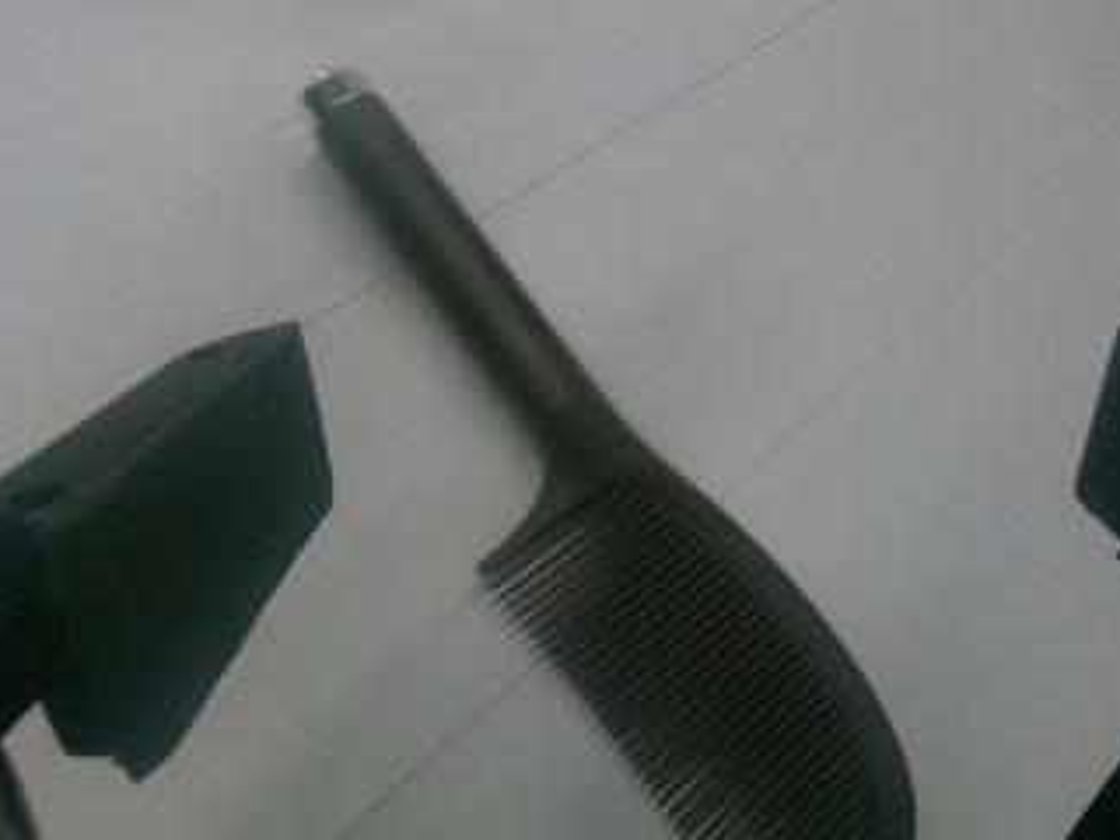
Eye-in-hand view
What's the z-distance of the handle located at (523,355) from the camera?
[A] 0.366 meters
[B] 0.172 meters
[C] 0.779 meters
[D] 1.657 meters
[B] 0.172 meters

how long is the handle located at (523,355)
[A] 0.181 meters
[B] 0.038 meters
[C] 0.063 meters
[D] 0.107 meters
[D] 0.107 meters

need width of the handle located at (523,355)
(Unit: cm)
1.7 centimeters

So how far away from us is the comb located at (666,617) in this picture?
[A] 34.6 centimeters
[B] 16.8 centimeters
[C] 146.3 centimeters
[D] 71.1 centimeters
[B] 16.8 centimeters

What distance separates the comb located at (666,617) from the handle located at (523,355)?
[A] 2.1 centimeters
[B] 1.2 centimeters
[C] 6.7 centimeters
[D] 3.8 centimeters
[C] 6.7 centimeters

